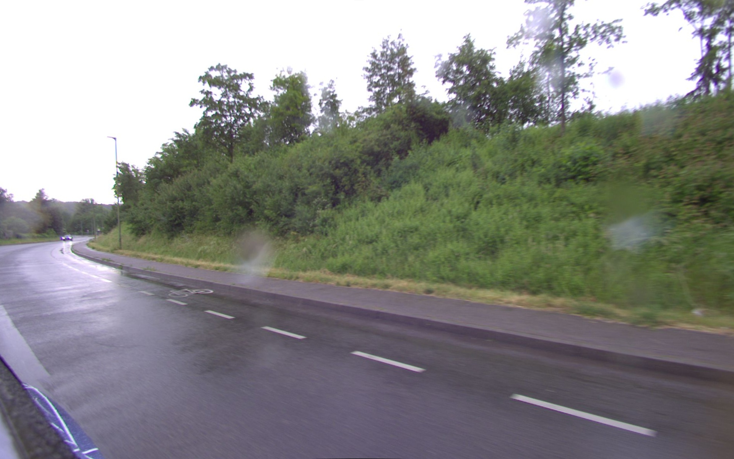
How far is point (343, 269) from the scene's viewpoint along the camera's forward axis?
11.0 m

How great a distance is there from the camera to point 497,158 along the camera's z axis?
43.7ft

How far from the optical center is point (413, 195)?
13.7 meters

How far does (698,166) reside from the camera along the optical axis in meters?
7.97

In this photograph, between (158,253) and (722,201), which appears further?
(158,253)

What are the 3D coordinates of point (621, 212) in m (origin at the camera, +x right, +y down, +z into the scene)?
(5.29, -0.30, 7.76)

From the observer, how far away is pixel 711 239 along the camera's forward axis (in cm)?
689

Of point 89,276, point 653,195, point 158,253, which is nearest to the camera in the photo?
point 653,195

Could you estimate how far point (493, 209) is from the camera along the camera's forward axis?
10.7 m

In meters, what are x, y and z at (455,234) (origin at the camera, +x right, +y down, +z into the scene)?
(2.51, 0.16, 10.15)

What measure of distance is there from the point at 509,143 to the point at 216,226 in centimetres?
1477

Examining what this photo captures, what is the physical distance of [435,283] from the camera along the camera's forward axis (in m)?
8.13

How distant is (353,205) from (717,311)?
10995 mm

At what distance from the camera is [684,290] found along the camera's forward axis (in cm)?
627

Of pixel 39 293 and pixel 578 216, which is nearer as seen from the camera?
pixel 578 216

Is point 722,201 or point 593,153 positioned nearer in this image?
point 722,201

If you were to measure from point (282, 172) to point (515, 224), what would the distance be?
12.9 metres

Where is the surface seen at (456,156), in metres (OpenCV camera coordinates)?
(3.81, -2.80, 15.26)

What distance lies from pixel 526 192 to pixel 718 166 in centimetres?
369

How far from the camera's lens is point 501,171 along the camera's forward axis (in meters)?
12.5

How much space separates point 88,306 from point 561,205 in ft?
37.0

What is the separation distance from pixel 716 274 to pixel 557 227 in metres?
2.93

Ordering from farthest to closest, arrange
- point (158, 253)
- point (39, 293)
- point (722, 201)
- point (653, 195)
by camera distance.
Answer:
1. point (158, 253)
2. point (39, 293)
3. point (653, 195)
4. point (722, 201)
